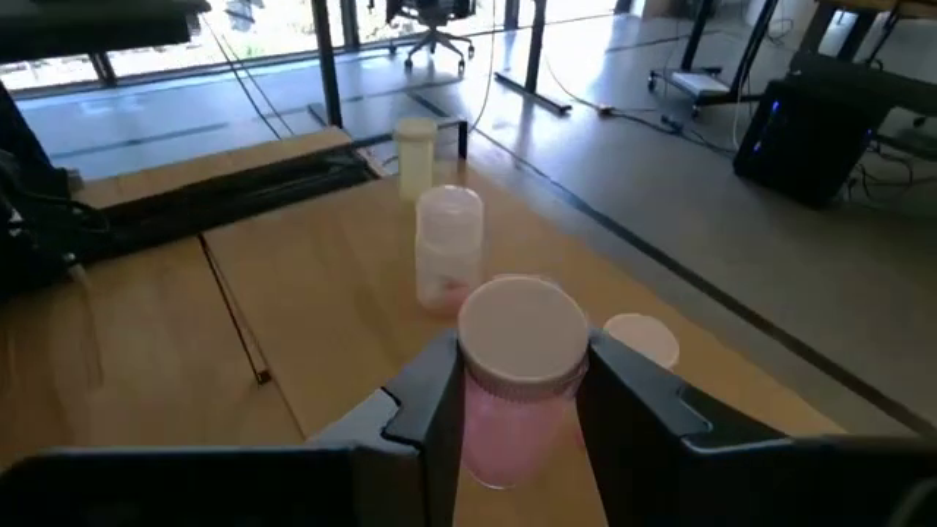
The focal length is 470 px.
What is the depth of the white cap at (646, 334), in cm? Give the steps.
Physical size ≈ 2.4 cm
Opposite edges: (616, 316), (679, 354)
Size in pixels = √((679 - 616)² + (354 - 316)²) = 74 px
Depth = focal length · physical size / size in pixels = 470 · 2.4 / 74 = 15.2 cm
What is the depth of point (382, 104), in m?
2.955
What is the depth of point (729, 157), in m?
2.669
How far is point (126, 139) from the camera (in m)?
2.413
